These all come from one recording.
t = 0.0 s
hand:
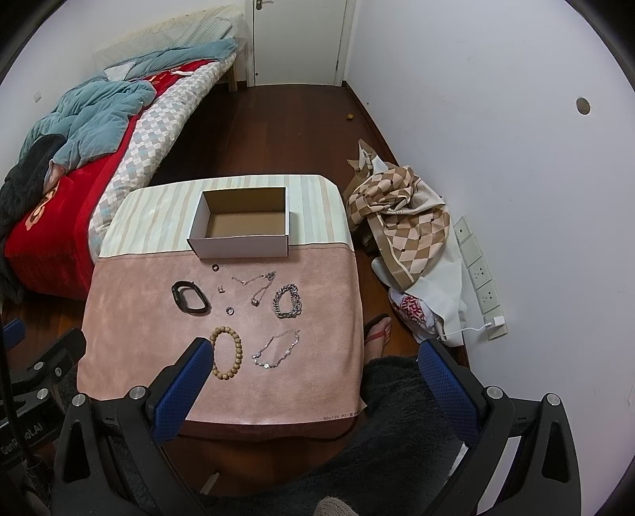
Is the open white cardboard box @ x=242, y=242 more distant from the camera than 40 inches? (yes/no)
no
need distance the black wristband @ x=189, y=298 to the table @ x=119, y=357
7.8 inches
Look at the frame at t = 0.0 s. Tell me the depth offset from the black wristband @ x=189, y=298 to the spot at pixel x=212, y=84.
25.6 inches
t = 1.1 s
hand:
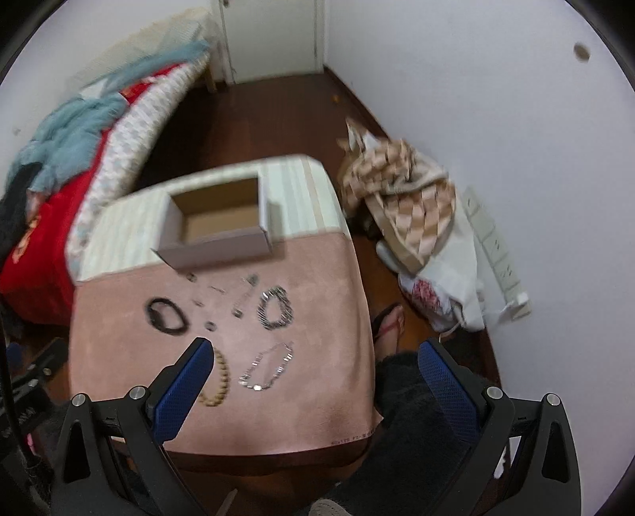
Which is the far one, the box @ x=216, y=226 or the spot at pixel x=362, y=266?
the spot at pixel x=362, y=266
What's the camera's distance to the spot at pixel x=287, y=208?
17.1 inches
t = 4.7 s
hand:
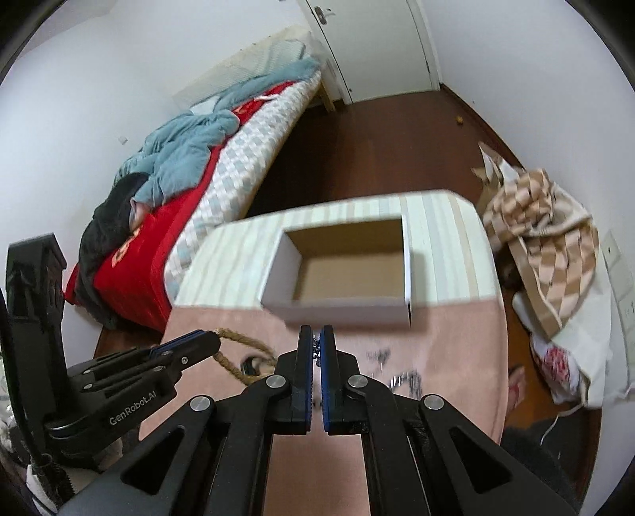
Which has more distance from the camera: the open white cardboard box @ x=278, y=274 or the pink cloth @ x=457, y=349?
the open white cardboard box
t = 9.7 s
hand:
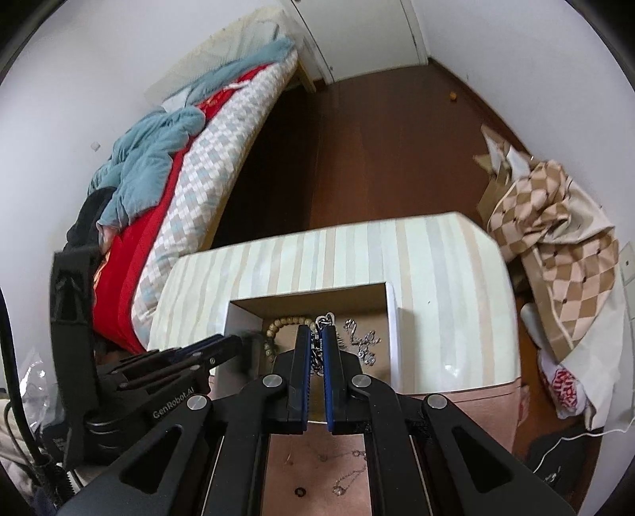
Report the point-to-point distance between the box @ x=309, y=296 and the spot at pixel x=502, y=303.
8.2 inches
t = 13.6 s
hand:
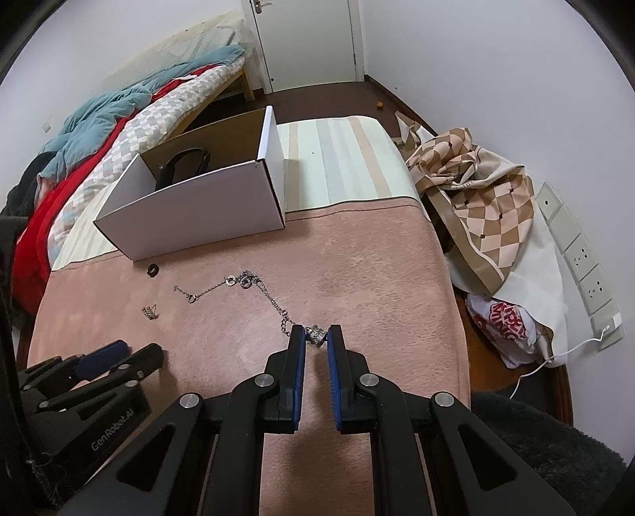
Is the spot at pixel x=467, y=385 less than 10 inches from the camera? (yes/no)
yes
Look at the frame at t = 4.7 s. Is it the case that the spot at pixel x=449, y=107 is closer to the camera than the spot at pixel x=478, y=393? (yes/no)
no
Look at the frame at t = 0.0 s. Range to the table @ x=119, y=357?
13.2 inches
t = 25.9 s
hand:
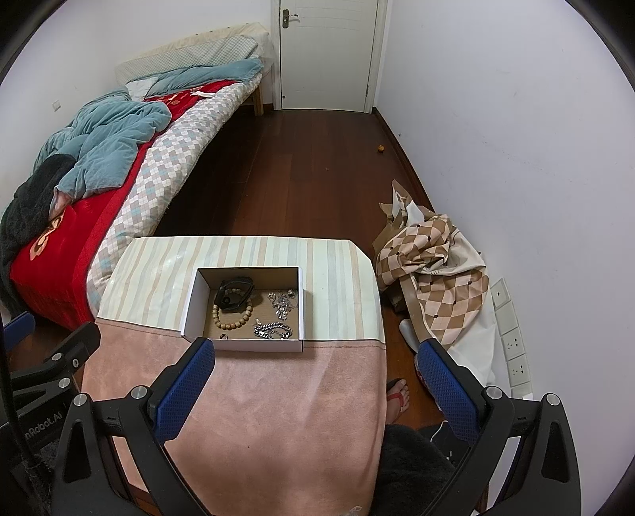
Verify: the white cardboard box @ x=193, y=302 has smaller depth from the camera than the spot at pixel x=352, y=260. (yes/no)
yes
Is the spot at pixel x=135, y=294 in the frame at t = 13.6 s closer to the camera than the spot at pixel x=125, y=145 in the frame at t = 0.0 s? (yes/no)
yes
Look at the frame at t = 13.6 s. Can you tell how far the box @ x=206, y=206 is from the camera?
6.9 inches
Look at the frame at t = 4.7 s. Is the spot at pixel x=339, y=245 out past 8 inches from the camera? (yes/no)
yes
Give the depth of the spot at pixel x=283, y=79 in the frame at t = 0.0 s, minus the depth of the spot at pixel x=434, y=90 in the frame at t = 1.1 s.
47.9 inches
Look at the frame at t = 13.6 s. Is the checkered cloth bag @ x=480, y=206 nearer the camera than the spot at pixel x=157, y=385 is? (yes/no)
no
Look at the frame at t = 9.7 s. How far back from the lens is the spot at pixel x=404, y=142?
39.8 inches
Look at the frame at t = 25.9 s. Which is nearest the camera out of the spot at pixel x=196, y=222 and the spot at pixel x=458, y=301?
the spot at pixel x=458, y=301
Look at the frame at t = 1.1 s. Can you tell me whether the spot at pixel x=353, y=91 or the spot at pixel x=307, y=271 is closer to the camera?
the spot at pixel x=307, y=271
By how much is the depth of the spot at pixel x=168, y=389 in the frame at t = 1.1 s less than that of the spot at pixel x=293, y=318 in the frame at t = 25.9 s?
13.8 inches
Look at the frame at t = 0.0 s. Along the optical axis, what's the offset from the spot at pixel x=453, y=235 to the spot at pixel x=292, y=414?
-19.2 inches
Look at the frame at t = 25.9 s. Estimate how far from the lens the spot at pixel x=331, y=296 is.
17.3 inches
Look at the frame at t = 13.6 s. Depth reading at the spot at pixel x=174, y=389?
5.6 inches
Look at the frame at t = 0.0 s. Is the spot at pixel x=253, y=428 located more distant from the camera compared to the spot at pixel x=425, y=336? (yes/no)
no
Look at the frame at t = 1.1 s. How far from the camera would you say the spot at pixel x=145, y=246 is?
15.9 inches
